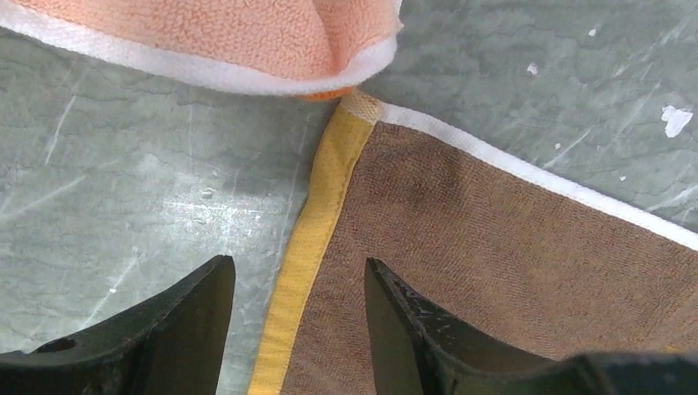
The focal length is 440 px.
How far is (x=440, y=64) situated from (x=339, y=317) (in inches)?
4.58

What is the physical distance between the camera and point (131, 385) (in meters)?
0.06

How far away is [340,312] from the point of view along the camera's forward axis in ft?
0.66

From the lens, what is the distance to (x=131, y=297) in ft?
0.62

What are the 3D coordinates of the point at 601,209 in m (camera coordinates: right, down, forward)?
(0.106, 0.005, 0.193)

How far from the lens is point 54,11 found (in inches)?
3.76

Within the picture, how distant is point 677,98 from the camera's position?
0.18m

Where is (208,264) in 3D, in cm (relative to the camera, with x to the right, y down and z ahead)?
(-4.2, 2.0, 12.7)

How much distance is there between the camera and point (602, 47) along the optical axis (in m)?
0.17

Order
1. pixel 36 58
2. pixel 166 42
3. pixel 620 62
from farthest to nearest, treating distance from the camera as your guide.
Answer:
pixel 620 62
pixel 36 58
pixel 166 42

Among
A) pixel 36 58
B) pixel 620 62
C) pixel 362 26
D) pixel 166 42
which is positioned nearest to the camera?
pixel 166 42

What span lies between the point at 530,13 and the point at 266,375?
19.1cm

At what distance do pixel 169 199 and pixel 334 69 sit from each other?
0.10m

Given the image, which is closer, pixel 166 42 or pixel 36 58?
pixel 166 42

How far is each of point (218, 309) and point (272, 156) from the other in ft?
0.23

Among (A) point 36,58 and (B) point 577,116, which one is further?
(B) point 577,116

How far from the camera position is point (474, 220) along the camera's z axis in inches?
7.45

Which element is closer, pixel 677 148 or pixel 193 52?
pixel 193 52

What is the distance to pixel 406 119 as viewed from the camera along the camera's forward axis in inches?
6.69

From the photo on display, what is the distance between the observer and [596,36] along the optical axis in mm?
165

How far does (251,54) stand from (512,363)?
0.254 feet

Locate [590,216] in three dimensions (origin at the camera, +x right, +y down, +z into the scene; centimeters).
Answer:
(10.2, 0.8, 19.4)
